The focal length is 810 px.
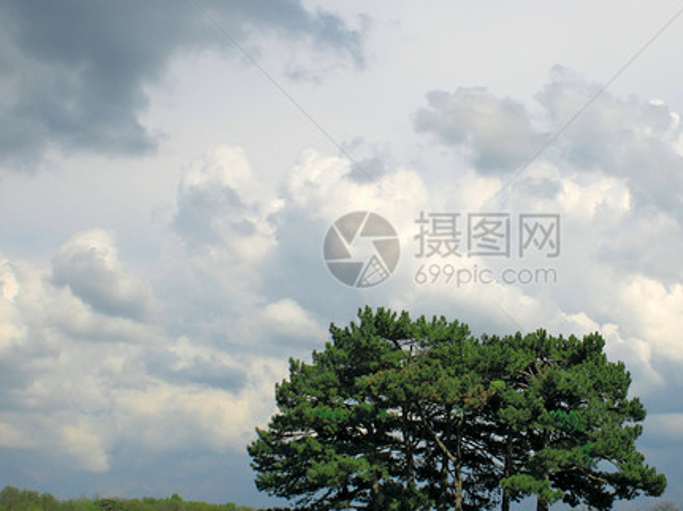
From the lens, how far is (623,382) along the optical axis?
54670 millimetres

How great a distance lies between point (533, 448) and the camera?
55.5 metres

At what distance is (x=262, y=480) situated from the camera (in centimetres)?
5414

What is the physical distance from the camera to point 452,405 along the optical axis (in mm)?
52545

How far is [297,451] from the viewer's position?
51910mm

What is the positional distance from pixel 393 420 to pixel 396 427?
3.55 feet

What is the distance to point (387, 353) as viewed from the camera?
52420 mm

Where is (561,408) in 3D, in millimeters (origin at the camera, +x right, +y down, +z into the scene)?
(15501, 11020, 55134)

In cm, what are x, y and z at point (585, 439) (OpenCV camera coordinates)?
(1639, 1254, 5247)

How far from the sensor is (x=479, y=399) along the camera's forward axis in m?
50.9

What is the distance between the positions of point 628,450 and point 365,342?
740 inches

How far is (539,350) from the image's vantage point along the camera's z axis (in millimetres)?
57519

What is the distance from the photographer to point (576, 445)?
52.4 meters

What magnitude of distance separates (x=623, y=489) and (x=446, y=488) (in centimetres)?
1229

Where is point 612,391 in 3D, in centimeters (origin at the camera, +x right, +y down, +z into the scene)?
(1892, 974, 5438)
